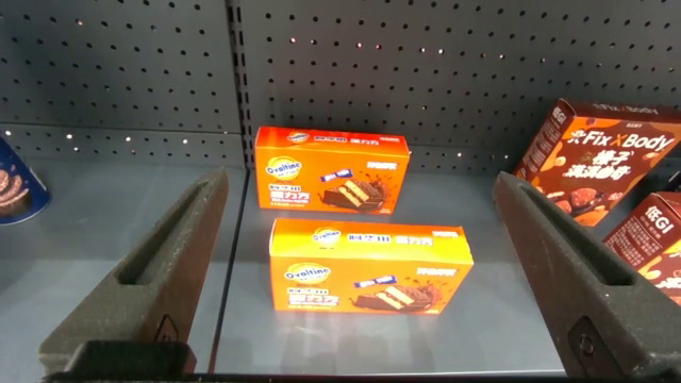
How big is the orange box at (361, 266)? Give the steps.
True span ≈ 17.5 cm
Endpoints: (271, 263), (469, 270)
Span in pixels = √((469 - 271)² + (270 - 263)²) = 198 px
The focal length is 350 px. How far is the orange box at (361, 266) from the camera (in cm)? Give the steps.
Depth = focal length · true span / span in pixels = 350 · 17.5 / 198 = 30.9 cm
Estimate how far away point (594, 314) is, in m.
0.07
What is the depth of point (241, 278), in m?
0.39
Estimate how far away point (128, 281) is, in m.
0.08
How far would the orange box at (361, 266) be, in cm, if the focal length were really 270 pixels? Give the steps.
Depth = focal length · true span / span in pixels = 270 · 17.5 / 198 = 23.9 cm
